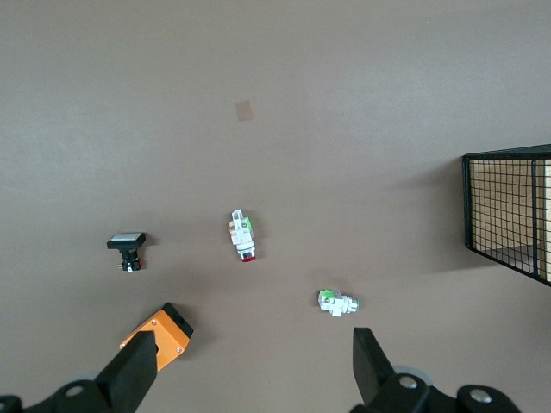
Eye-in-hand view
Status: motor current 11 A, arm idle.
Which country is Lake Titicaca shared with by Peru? Peru shares Lake Titicaca with Bolivia.
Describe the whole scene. Several small items lie spread out on a plain grey surface, including two white pieces with green parts, a small black part and an orange and black block. A black wire-mesh container stands at the right edge. Dark gripper fingers reach in from the bottom of the view.
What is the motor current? 11 A
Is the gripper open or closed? It is open.
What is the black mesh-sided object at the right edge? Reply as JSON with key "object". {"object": "wire basket"}
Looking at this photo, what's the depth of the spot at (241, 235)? 517 millimetres
